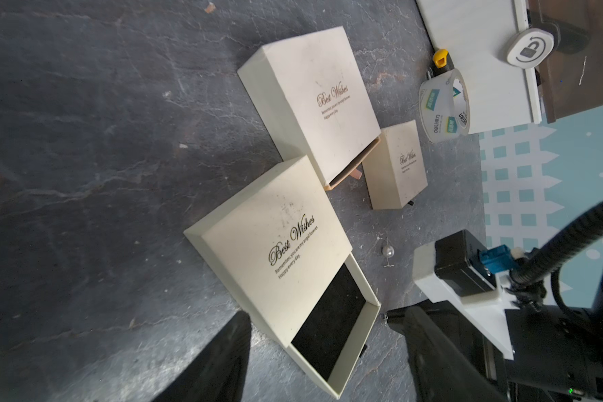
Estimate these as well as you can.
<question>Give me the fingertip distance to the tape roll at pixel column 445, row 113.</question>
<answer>approximately 36.0 centimetres</answer>
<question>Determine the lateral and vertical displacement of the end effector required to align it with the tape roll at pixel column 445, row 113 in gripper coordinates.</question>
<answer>18.4 centimetres right, 3.4 centimetres up</answer>
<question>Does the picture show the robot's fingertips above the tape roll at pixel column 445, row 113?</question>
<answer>no</answer>
